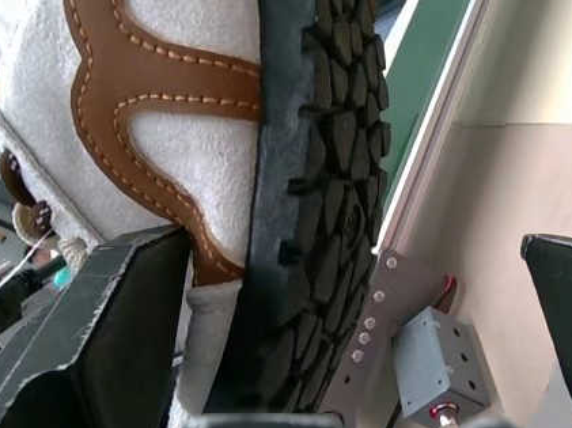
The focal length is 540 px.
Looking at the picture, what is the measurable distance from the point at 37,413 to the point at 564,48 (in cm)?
39.9

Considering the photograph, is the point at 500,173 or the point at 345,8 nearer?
the point at 345,8

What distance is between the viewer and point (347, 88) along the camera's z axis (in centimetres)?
11.1

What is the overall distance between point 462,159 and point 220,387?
0.348 metres

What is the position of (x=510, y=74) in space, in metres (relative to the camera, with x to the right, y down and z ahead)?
(0.174, -0.108, 0.401)

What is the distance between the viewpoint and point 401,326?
33.9 cm

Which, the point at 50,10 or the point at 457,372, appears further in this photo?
the point at 457,372

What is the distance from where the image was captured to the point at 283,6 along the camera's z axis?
0.320 feet

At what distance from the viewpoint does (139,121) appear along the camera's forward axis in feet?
0.326

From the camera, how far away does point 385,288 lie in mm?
336

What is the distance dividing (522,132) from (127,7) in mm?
325

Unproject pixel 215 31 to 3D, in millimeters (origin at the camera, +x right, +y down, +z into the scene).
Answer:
(-12, -33, 97)

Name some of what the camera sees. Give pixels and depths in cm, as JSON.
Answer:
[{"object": "shoe", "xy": [141, 97], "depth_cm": 9.8}]

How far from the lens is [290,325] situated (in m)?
0.100

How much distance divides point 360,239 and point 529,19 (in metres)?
0.368

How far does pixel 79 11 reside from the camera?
0.324ft

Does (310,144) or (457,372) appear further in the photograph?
(457,372)

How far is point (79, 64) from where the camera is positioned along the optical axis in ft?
0.327
